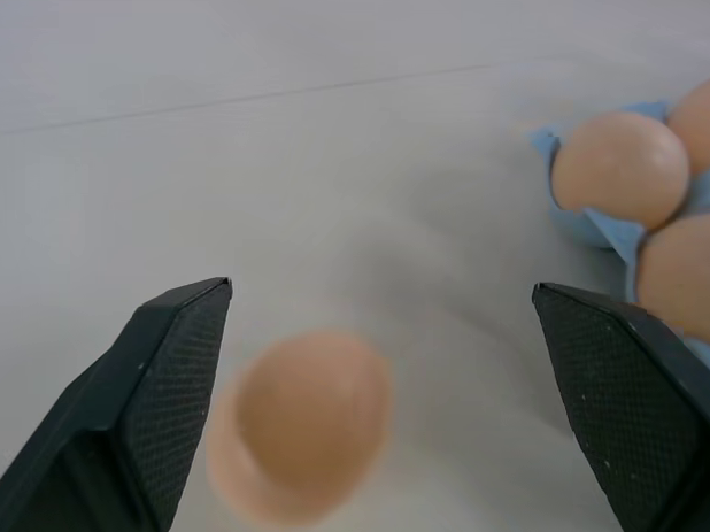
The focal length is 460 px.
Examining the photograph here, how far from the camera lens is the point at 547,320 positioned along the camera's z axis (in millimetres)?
98

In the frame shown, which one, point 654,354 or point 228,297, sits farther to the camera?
point 228,297

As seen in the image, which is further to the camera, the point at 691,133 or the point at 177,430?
the point at 691,133

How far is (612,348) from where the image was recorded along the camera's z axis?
0.07 m

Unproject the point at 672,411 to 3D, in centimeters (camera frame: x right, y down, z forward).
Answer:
(4.3, 2.0, 6.1)

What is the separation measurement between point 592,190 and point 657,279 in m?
0.04

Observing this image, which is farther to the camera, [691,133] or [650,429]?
[691,133]

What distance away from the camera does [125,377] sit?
0.198ft

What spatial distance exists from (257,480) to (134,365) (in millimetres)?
63

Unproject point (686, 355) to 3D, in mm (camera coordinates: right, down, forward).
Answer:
(48, 13, 65)

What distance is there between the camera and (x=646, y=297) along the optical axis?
128 mm

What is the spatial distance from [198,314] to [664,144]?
5.79 inches

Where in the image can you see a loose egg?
(301, 439)

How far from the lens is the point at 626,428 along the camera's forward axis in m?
0.07

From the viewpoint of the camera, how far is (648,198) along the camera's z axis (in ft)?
0.46

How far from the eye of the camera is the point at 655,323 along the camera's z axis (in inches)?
2.82

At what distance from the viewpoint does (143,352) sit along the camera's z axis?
6.4cm
